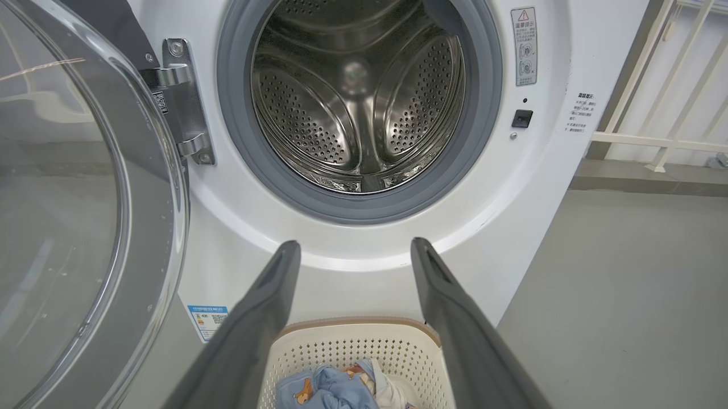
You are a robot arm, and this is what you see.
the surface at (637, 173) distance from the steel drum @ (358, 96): 1438 millimeters
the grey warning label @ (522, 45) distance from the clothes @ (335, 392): 509 millimeters
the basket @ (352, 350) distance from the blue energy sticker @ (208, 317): 249 millimeters
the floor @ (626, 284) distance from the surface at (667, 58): 1036 millimeters
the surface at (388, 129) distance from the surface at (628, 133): 1337 millimeters
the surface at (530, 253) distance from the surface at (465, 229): 120 millimeters
